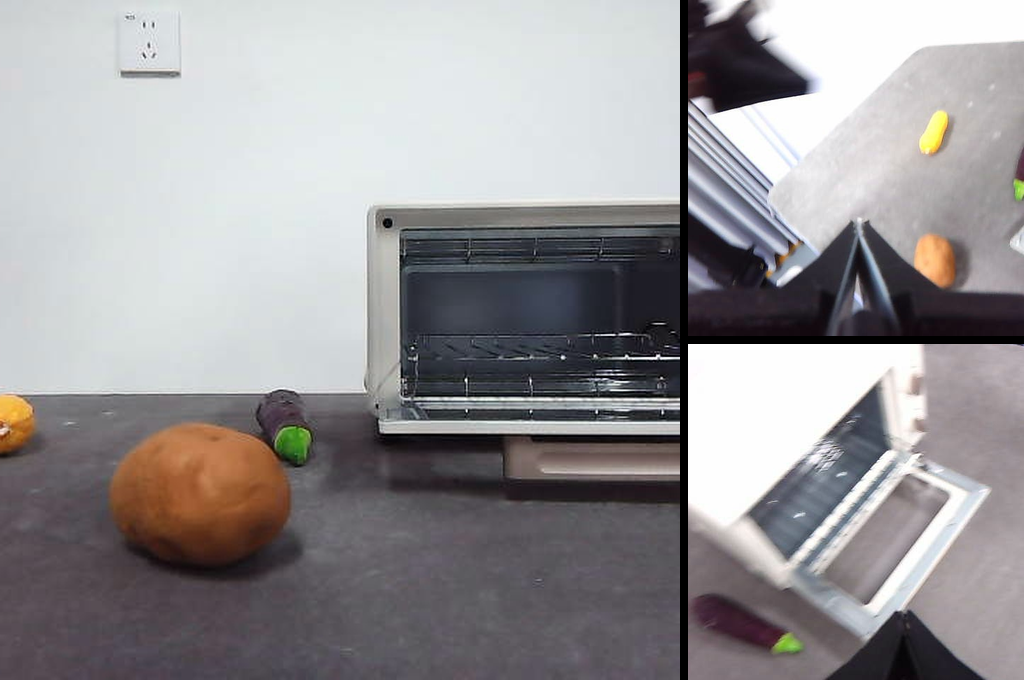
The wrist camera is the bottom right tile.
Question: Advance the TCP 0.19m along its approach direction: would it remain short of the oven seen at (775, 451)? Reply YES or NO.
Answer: YES.

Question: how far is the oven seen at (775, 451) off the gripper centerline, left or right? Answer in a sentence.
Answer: In the left-right direction, the oven seen at (775, 451) is displaced from the claw by 0.144m left.

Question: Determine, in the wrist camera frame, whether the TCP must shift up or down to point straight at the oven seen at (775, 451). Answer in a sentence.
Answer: In the camera picture, the vertical way to aim at the oven seen at (775, 451) is up.

